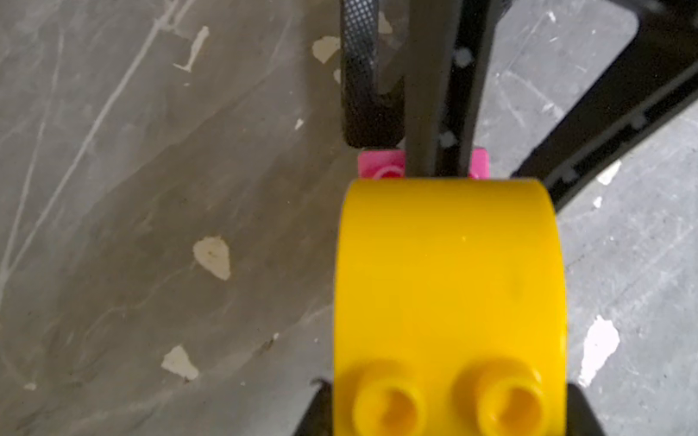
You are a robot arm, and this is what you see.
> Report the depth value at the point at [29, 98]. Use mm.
Estimated at 181 mm.
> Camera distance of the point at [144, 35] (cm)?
It's 17.7 cm away.
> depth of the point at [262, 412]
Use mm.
Close to 189 mm.
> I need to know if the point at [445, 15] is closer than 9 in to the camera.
Yes.
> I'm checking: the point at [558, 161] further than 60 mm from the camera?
Yes.
